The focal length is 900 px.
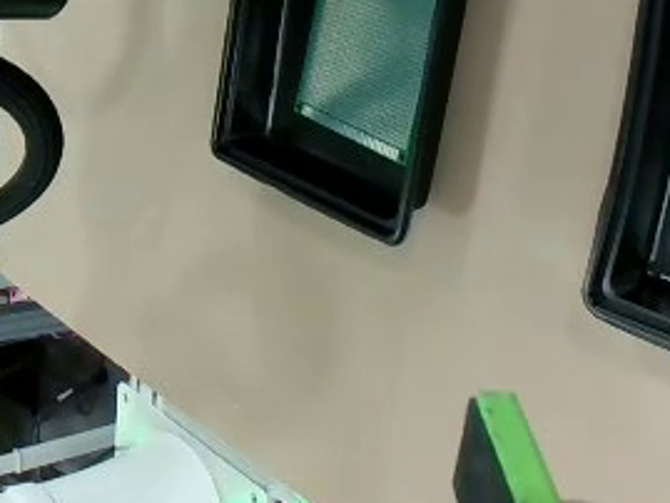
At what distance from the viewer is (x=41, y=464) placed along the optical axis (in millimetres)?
1989

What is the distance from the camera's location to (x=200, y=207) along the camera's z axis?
20.97 inches

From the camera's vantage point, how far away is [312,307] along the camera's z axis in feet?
1.551

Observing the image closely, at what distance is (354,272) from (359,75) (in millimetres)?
98

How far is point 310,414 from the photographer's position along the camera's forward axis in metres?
0.488

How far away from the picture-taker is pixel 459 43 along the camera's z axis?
378 millimetres

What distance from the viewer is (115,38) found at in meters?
0.578

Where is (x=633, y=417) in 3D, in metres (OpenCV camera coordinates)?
(0.122, 0.068, 0.345)

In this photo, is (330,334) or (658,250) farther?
(330,334)

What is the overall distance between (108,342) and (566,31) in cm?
42.2

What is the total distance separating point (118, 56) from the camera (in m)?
0.577

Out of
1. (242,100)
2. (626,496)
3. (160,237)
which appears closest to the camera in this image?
(626,496)

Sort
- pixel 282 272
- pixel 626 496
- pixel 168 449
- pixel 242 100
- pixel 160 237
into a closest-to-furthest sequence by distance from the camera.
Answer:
pixel 626 496 → pixel 242 100 → pixel 282 272 → pixel 160 237 → pixel 168 449

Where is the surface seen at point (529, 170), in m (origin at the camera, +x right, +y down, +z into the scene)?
(0.082, -0.033, 0.366)

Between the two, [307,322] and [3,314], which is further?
[3,314]

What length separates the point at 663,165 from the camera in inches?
12.28

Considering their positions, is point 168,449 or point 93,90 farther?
point 168,449

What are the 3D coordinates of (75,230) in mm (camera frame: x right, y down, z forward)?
(-194, -14, 650)

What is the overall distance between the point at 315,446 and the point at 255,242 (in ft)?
0.392

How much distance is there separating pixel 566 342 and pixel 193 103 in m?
0.273

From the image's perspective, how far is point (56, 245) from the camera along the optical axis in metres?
0.680

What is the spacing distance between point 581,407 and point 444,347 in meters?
0.076

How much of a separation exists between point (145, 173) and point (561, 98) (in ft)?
1.019
